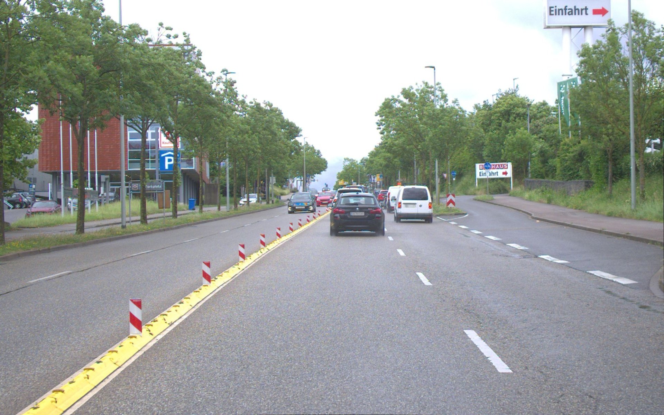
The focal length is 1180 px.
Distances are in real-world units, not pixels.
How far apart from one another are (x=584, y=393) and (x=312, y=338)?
12.7ft

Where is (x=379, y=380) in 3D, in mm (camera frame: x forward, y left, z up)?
(9583, -406, -1421)

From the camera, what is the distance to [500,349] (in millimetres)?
11435

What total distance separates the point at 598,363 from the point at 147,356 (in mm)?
4076

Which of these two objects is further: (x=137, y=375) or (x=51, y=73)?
(x=51, y=73)

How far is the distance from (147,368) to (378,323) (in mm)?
4110

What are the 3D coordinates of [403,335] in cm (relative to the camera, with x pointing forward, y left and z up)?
(1247, -78, -138)

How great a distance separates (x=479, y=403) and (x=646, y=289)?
1086cm

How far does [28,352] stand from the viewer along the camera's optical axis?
37.6ft

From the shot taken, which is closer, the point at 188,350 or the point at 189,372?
the point at 189,372

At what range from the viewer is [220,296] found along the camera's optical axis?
55.3ft

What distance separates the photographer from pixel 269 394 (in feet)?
29.0

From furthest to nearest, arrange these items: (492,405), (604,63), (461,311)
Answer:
(604,63) → (461,311) → (492,405)

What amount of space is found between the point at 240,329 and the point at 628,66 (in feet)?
140

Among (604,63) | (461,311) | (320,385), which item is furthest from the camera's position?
(604,63)

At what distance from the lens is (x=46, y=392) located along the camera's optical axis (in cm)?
891

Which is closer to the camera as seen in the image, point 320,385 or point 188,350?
point 320,385

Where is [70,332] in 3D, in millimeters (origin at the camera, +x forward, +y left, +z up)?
(12930, 2832, -1397)

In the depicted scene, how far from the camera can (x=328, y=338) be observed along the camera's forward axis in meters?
12.2

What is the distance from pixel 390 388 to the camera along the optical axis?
9.20 meters

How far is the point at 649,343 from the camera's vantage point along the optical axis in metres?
12.2

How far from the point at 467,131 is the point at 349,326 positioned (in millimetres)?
60385

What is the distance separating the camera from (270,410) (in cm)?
828
